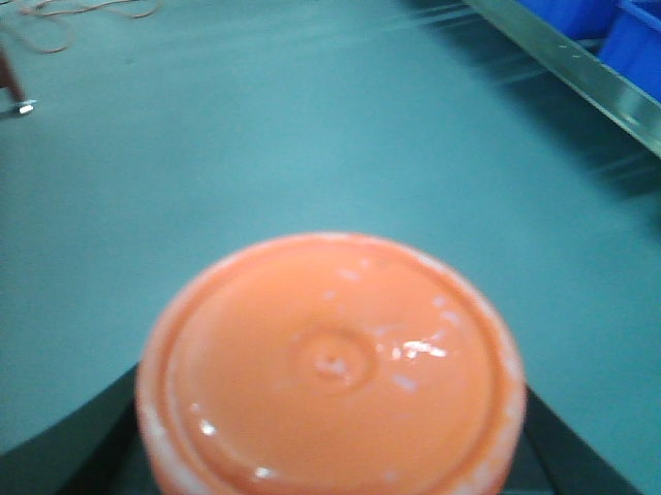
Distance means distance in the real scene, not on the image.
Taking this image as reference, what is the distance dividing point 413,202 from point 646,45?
0.70 m

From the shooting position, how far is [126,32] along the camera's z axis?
2.26m

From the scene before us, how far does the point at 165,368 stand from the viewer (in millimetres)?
87

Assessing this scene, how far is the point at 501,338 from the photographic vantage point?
93 mm

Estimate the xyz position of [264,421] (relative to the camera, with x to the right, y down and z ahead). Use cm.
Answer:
(-0.9, 3.1, 8.1)

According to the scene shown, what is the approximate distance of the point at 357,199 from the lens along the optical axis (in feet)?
5.05

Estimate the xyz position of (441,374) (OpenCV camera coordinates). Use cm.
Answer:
(2.1, 2.6, 8.7)

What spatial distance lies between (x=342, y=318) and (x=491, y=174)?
161.1 centimetres

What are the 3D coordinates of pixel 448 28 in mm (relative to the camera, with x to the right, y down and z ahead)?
(559, -849, 2213)

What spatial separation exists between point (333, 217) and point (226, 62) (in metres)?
0.96

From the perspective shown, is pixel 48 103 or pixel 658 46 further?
pixel 48 103

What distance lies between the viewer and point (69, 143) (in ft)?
5.76

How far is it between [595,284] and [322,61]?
1308 millimetres

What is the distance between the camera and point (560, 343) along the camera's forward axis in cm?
120.8

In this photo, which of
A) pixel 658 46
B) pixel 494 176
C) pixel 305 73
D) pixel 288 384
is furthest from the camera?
pixel 305 73

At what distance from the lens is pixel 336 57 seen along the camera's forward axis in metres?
2.09

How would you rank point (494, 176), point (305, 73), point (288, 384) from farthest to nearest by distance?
point (305, 73), point (494, 176), point (288, 384)

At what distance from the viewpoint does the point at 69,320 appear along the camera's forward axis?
1285mm

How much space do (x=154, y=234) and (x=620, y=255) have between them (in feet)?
4.21

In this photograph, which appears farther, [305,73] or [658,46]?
[305,73]

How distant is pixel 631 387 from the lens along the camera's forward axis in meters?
1.13

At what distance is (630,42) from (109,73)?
1.79 m
